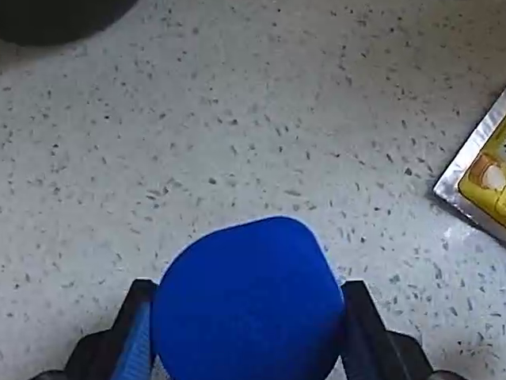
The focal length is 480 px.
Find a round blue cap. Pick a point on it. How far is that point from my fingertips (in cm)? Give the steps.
Where the fingertips would meet: pixel (241, 289), depth ≈ 13.1 cm
Round blue cap: pixel (247, 308), depth ≈ 10.2 cm
Forward = object depth - fingertip depth = 10.2 - 13.1 = -2.9 cm
Right of the fingertips ≈ 0.1 cm
Down from the fingertips ≈ -0.3 cm
Straight-line distance = √(forward² + right² + down²) = √((-2.9)² + 0.1² + (-0.3)²) = 2.9 cm
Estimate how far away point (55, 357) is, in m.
0.138
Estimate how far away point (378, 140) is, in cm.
16.6
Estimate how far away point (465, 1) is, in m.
0.192
